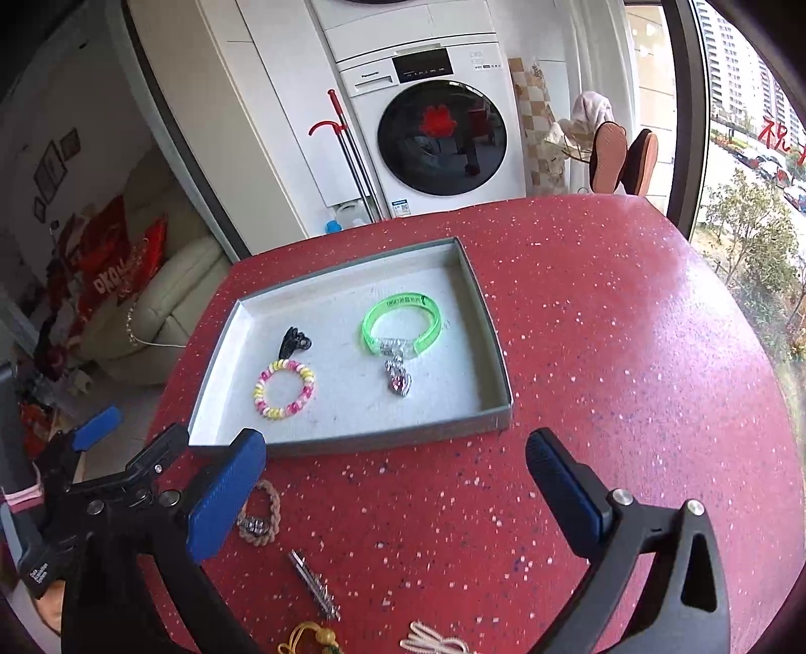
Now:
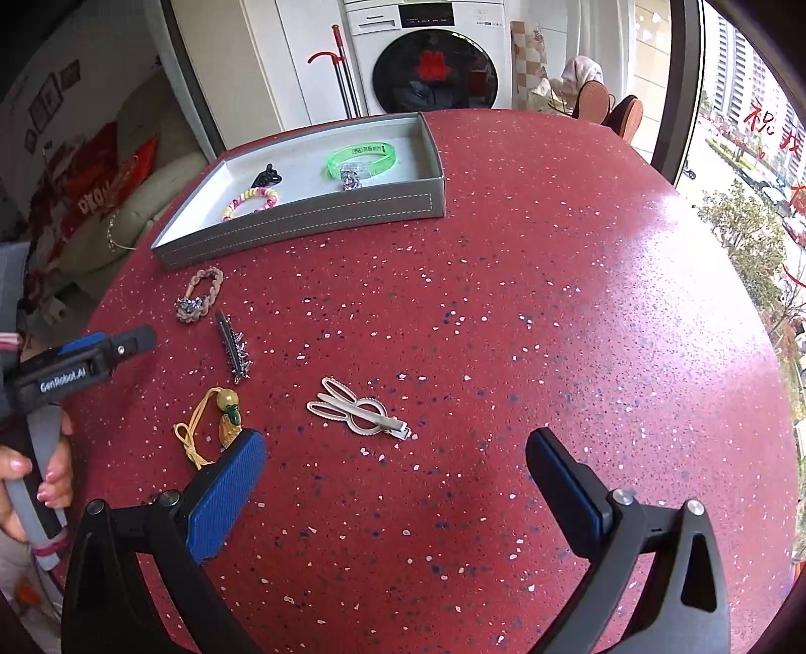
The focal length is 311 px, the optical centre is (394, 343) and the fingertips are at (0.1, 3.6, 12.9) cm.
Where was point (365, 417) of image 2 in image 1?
[450, 652]
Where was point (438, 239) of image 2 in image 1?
[505, 465]
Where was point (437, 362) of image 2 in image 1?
[507, 606]
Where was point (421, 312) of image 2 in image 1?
[494, 560]
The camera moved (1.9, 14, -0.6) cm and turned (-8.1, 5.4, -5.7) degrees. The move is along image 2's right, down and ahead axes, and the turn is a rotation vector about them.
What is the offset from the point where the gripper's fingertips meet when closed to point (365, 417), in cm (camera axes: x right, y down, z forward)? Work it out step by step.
Same point in image 1: (450, 652)
Lens distortion: too large to triangulate
Depth ≈ 15.1 cm
Right of the camera = (x - centre x) × depth / focal length = (365 - 394) × 15.1 / 311 = -1.4 cm
Down from the camera = (y - centre y) × depth / focal length = (417 - 343) × 15.1 / 311 = 3.6 cm
Offset = (right, down, depth) - fingertips = (-1.4, 3.6, 15.1) - (0.1, 3.6, 12.9) = (-1.5, 0.0, 2.2) cm
Would closing now pinch that exact spot? no
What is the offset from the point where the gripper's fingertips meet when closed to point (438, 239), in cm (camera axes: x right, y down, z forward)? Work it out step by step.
Same point in image 1: (505, 465)
Lens distortion: too large to triangulate
Depth ≈ 21.9 cm
Right of the camera ≈ 3.2 cm
Down from the camera ≈ -7.7 cm
Offset = (right, down, depth) - fingertips = (3.2, -7.7, 21.9) - (0.1, 3.6, 12.9) = (3.1, -11.3, 9.0) cm
Would closing now pinch that exact spot? no
